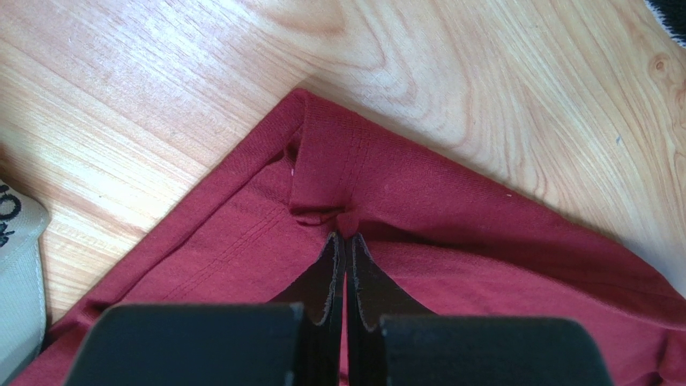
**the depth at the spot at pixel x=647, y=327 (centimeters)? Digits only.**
27.6

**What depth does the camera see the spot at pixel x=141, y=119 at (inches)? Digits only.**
4.9

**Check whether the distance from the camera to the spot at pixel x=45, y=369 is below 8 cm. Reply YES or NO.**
NO

